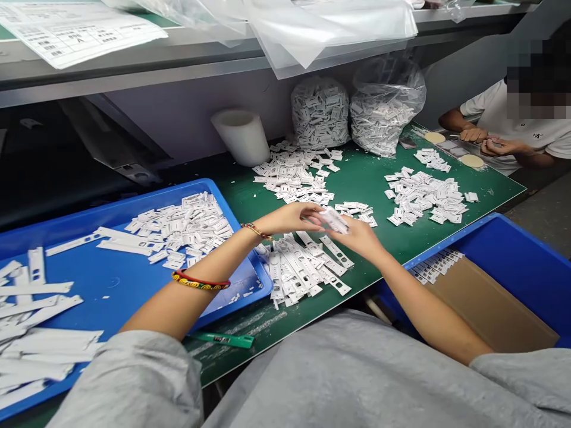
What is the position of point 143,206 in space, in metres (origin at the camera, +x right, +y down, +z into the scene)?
(-0.352, -0.026, 0.580)

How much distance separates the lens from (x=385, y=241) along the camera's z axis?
441mm

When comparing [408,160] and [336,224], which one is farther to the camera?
[408,160]

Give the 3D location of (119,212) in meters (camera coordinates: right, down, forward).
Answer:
(-0.389, -0.004, 0.559)

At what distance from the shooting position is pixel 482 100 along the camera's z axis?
61.3 centimetres

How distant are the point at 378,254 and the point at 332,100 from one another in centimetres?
48.4

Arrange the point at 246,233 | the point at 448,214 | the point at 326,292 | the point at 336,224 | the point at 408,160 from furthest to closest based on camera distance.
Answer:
the point at 408,160 → the point at 448,214 → the point at 326,292 → the point at 336,224 → the point at 246,233

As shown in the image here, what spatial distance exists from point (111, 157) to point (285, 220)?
1.313 feet

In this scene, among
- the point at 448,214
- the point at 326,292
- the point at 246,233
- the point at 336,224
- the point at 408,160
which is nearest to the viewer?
the point at 246,233

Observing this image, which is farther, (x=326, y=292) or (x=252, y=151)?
(x=252, y=151)

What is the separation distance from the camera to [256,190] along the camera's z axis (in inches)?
22.64

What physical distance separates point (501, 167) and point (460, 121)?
0.342 m

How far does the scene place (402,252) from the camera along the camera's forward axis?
42.1 cm

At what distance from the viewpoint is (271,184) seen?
0.562 metres

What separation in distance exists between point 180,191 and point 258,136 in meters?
0.269

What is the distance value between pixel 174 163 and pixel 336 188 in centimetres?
49.1

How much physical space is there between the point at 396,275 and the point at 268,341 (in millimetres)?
286

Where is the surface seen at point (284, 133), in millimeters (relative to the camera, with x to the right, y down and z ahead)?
(0, -366, 680)

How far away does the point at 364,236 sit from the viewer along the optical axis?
31.5 centimetres

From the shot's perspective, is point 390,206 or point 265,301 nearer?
point 265,301

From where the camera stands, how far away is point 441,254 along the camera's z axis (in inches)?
25.10

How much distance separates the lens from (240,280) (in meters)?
0.435

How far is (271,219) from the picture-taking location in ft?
0.979
